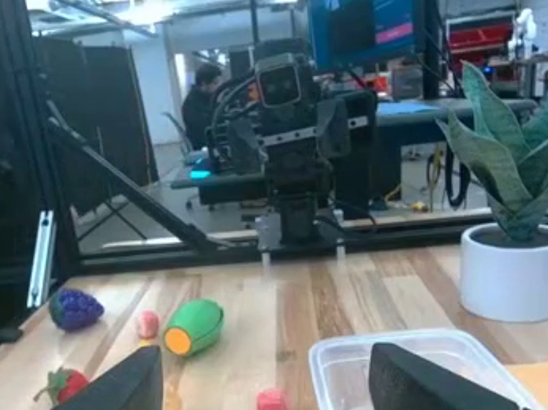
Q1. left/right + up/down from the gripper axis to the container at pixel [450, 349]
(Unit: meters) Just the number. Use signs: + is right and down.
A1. (0.162, 0.130)

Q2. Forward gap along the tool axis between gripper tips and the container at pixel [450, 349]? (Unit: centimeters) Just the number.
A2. 24.4

